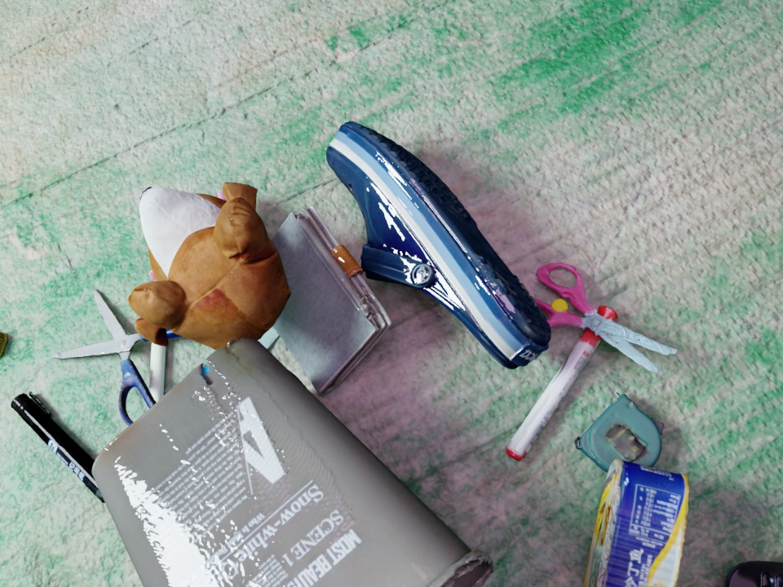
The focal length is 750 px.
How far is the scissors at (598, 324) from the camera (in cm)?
59.9
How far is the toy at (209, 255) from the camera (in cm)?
60.2
